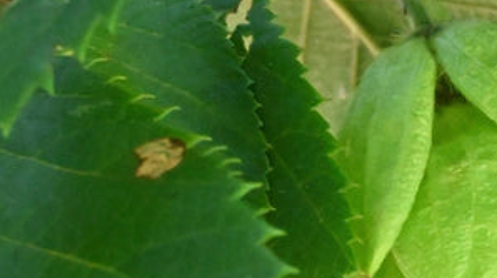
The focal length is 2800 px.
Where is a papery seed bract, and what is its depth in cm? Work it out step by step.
Location: (387, 147)
Edge pixels: (364, 272), (407, 40)
Apparent size = sqrt((407 - 364)**2 + (272 - 40)**2) = 236 px
Actual size ~ 1.7 cm
Depth = focal length * actual size / apparent size = 2800 * 1.7 / 236 = 20.2 cm
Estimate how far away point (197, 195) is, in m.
0.188
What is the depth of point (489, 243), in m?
0.194
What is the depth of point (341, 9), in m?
0.224
